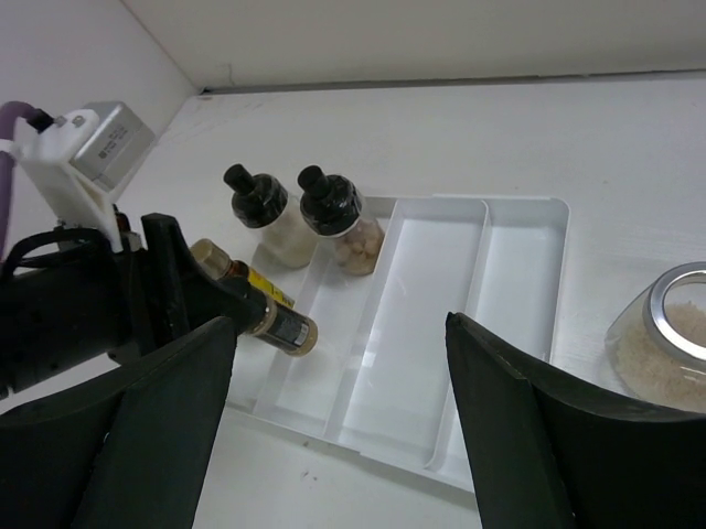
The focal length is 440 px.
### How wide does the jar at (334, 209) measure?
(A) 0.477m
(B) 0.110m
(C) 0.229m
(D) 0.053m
D

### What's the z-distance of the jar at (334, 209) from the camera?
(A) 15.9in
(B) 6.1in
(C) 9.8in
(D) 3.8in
A

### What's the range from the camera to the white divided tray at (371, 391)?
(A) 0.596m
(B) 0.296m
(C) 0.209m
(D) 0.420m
D

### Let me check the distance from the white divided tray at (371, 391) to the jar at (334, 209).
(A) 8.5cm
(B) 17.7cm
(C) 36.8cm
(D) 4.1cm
B

